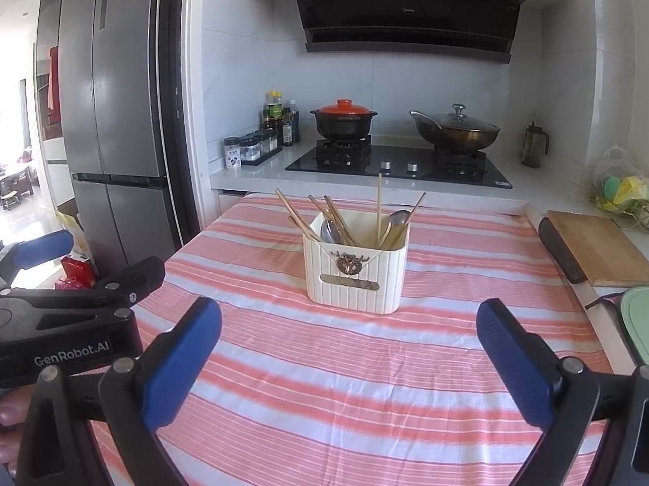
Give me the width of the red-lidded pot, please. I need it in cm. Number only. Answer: 20
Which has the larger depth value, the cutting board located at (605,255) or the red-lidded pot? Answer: red-lidded pot
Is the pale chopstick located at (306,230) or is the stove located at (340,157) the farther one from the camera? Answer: stove
